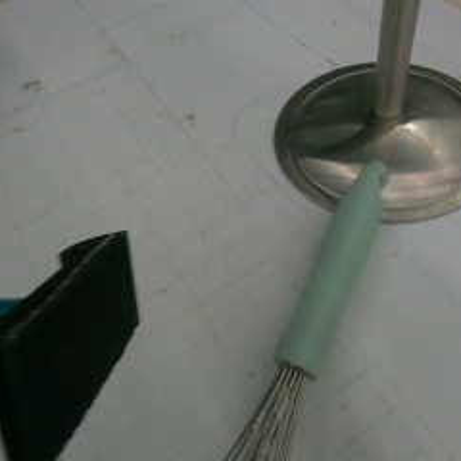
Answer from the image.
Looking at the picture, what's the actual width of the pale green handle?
2.0 cm
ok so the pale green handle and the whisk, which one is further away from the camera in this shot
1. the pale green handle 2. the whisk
1.
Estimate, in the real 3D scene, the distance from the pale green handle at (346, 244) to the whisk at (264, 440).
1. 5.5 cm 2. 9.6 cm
2.
